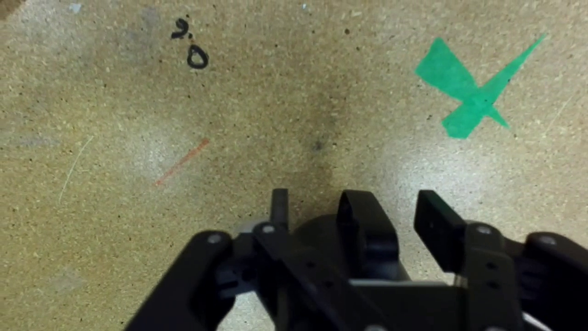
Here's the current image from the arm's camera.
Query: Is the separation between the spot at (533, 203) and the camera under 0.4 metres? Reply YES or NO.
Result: YES.
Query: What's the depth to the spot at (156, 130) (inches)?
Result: 8.7 inches.
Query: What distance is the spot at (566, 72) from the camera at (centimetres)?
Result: 21.2 centimetres.
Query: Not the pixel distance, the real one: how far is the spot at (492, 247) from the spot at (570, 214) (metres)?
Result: 0.193 metres.
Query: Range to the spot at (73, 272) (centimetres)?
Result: 25.6 centimetres.
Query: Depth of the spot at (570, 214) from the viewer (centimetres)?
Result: 24.6 centimetres.
